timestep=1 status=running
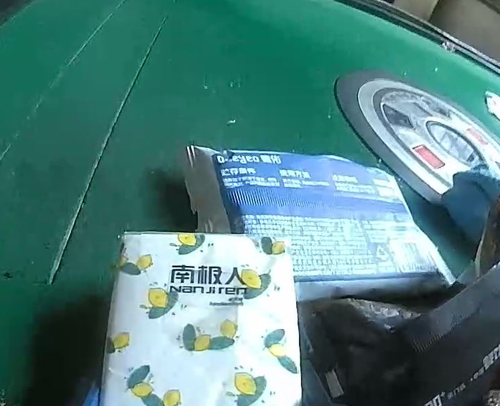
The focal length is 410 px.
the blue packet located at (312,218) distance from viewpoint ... 16.3 cm
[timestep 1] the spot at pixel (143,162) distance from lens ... 19.0 cm
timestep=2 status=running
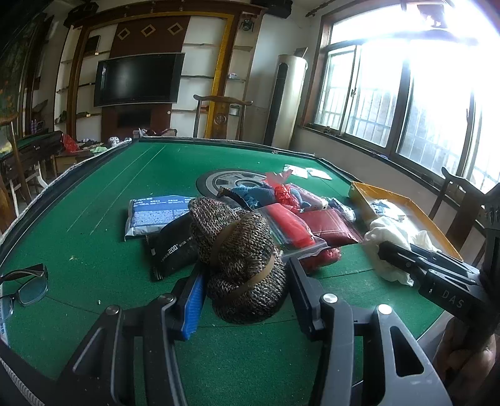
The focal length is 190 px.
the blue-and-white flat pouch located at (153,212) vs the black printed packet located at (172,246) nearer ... the black printed packet
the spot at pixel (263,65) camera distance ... 206.6 cm
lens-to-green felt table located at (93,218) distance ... 21.8 cm
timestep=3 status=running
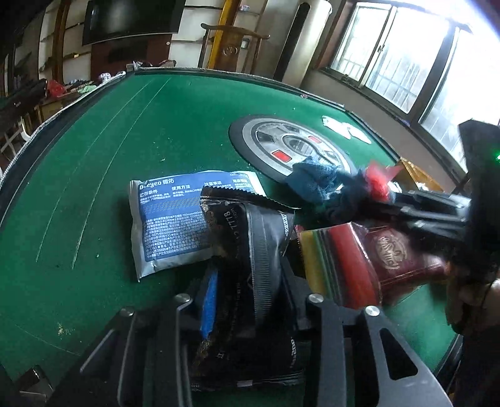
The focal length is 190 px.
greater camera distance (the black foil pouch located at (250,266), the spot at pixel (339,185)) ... the spot at pixel (339,185)
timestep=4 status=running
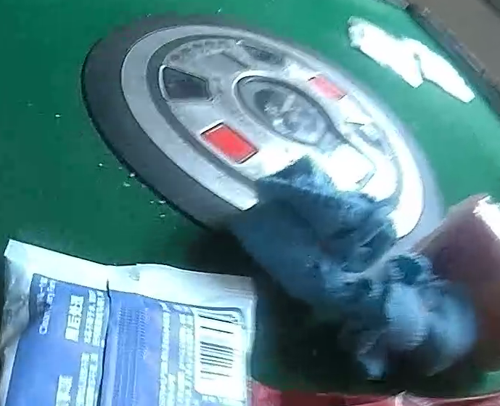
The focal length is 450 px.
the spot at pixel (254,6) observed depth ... 38.2 cm
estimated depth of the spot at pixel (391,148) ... 30.2 cm
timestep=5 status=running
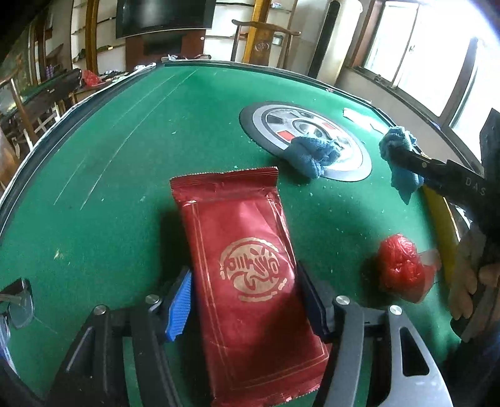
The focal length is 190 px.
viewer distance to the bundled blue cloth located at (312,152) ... 18.5 cm
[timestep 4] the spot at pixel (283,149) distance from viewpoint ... 23.4 cm
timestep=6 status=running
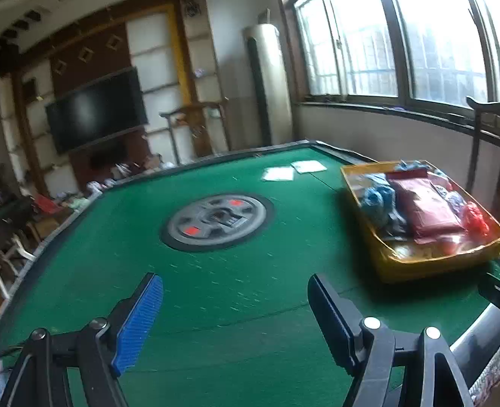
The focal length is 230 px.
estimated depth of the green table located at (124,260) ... 36.4 cm
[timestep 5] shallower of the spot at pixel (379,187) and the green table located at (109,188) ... the green table located at (109,188)
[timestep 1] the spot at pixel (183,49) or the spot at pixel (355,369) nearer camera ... the spot at pixel (355,369)
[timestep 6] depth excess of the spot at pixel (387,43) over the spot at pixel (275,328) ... 86.4 cm
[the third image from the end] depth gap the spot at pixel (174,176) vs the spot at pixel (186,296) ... 6.5 cm
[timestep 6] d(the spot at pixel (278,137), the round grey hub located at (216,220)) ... 208.3 cm
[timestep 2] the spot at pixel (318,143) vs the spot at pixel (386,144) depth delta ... 81.4 cm
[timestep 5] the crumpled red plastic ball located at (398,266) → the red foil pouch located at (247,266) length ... 13.5 cm
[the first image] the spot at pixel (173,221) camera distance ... 16.8 cm
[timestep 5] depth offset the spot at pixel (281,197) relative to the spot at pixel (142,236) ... 5.2 cm
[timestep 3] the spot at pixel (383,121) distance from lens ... 106.6 cm
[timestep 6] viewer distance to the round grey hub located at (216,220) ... 45.7 cm
